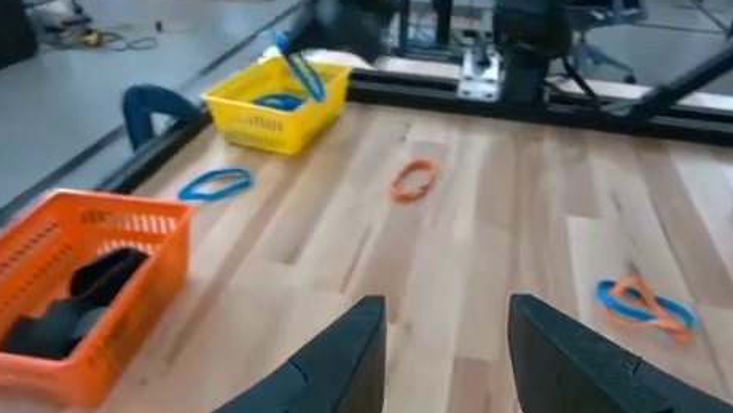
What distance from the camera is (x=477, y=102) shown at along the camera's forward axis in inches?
25.90

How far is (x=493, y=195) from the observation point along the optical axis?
0.509 meters

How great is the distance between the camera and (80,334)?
31.6 centimetres

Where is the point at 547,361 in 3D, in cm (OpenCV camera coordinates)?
(2.9, 2.5, 8.1)

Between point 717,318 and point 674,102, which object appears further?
point 674,102

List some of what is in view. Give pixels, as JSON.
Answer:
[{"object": "red-orange basket", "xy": [45, 291]}]

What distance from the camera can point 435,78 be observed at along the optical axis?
2.376 ft

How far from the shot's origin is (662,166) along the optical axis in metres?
0.558

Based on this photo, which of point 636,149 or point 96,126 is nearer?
point 636,149

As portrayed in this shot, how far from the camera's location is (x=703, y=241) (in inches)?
17.54

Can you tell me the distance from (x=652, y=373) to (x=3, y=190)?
8.327 feet

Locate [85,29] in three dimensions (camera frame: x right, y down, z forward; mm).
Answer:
(-1946, -1228, 3790)

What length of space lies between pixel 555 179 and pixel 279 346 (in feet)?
1.115

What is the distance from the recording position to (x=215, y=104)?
55.9 cm

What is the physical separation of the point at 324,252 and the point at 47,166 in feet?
7.508

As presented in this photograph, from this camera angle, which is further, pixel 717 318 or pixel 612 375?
pixel 717 318

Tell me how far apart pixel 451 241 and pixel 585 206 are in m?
0.151

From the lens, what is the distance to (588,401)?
0.220 feet
